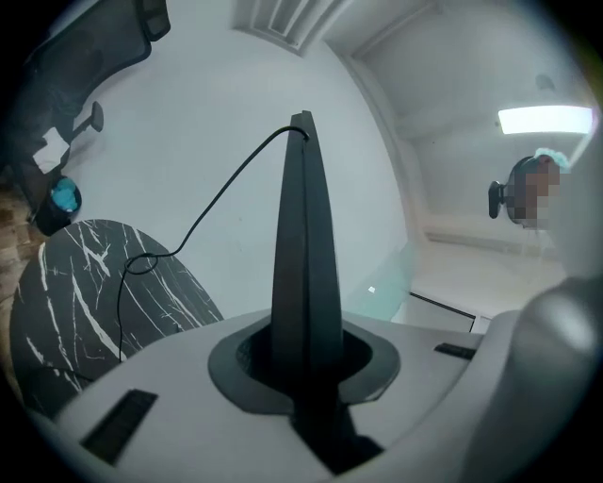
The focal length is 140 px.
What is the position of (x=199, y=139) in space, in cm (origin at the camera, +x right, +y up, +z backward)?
(-51.7, 51.2, -54.4)

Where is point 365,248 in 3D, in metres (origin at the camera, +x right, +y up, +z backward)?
(0.532, -0.074, -1.121)

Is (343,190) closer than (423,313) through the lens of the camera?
Yes

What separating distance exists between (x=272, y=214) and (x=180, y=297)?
58.7cm

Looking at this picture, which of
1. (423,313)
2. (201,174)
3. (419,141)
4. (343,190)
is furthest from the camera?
(423,313)

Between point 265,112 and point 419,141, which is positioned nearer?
point 265,112

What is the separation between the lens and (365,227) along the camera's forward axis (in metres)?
1.09

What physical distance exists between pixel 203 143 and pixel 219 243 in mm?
526

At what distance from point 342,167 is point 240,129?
0.69 m

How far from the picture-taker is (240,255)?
72.8cm

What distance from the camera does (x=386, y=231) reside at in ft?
4.04

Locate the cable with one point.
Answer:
[199,222]

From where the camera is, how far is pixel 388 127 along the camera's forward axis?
1301 millimetres

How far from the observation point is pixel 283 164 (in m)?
0.75

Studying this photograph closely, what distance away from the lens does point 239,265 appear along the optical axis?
2.403ft

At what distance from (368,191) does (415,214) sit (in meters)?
1.38

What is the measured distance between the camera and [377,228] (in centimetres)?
116.3

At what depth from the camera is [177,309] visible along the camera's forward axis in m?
0.37
